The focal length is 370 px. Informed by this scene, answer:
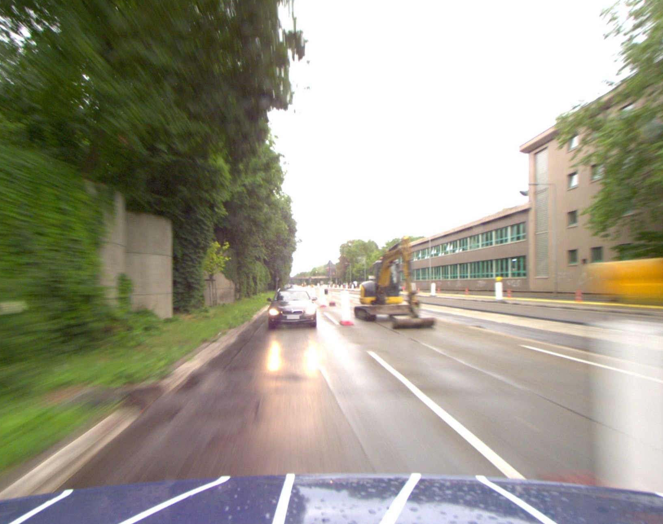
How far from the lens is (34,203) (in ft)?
23.1

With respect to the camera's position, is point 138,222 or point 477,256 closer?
point 138,222

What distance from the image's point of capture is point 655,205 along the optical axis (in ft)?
100

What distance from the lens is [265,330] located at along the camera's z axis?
13.4 m

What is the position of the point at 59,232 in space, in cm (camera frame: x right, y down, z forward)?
(-587, -64, 739)

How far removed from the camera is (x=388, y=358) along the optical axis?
26.7 ft

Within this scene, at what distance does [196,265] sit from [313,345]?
9689 mm

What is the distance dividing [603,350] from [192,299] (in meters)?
15.0

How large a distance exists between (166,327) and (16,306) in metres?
7.38

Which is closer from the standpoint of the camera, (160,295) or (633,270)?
(160,295)

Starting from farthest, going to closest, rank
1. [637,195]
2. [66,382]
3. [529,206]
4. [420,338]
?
[529,206]
[637,195]
[420,338]
[66,382]

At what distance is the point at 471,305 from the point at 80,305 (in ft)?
64.9

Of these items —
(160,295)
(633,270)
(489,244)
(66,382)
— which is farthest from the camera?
(489,244)

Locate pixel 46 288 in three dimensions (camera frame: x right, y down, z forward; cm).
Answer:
(-592, 54, 702)

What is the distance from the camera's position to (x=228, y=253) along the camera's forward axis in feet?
88.8

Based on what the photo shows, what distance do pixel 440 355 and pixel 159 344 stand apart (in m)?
7.02

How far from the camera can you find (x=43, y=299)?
23.0ft

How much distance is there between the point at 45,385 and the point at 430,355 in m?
7.39

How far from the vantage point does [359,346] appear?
382 inches

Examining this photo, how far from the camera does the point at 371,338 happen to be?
11200 mm

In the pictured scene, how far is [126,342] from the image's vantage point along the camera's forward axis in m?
8.34

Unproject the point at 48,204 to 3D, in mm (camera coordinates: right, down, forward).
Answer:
(-6027, -1212, 7323)

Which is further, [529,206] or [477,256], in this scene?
[477,256]
